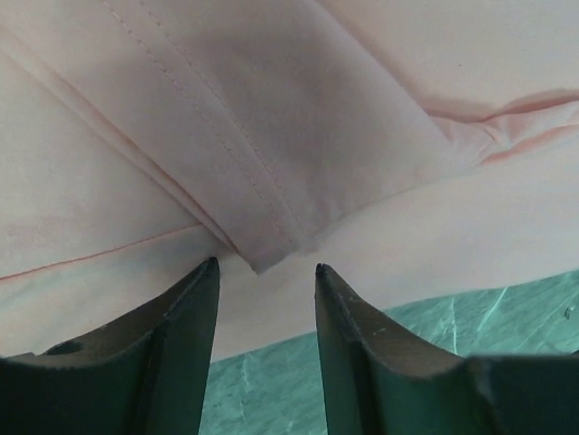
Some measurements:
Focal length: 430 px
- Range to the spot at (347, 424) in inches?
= 3.0
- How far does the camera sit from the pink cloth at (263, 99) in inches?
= 5.0
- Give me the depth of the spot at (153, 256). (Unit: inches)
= 5.8
